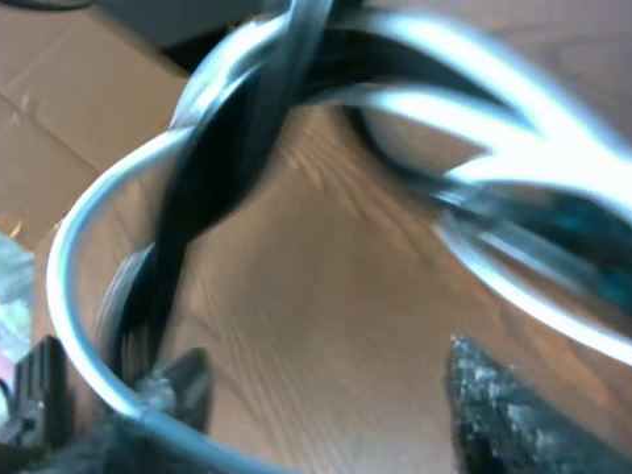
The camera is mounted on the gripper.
farther of the spot at column 400, row 389 and the spot at column 483, row 30: The spot at column 483, row 30
the spot at column 232, row 281 depth estimate: 462 millimetres
depth at the spot at column 601, row 83: 358 millimetres
nearest pick (the spot at column 20, row 183, the spot at column 421, row 278): The spot at column 421, row 278
the spot at column 283, row 267 camera depth: 431 millimetres
